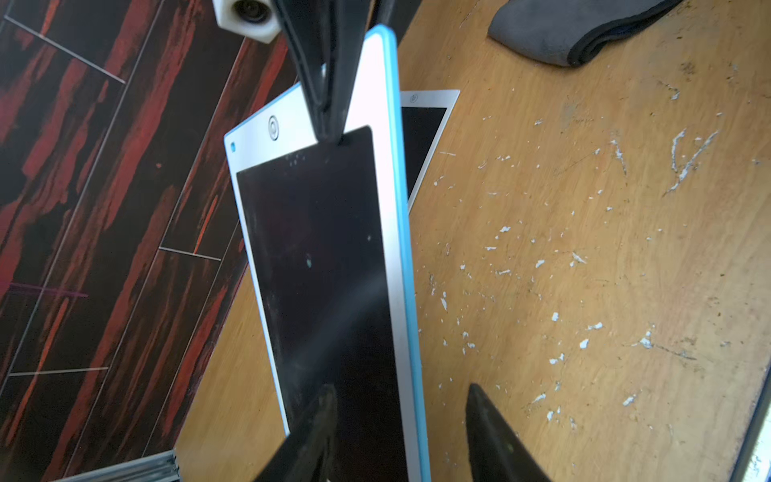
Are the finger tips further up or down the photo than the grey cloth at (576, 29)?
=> down
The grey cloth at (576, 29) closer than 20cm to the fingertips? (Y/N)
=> N
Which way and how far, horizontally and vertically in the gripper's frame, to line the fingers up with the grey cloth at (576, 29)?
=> right 18.7cm and up 14.7cm
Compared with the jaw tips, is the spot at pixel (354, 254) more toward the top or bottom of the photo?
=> top
